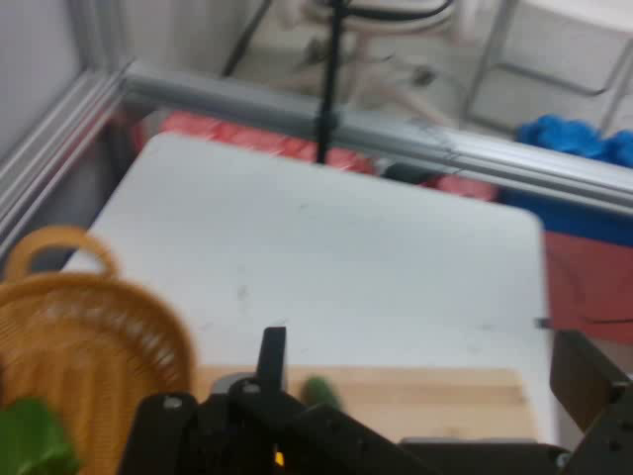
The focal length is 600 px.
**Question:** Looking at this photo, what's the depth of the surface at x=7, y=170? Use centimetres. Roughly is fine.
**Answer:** 73 cm.

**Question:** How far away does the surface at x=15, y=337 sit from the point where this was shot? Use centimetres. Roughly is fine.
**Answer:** 60 cm.

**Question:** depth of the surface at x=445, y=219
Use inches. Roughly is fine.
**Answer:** 32 in.

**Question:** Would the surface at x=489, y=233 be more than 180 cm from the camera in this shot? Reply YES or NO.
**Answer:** NO.

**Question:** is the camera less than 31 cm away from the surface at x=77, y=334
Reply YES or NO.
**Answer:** NO.

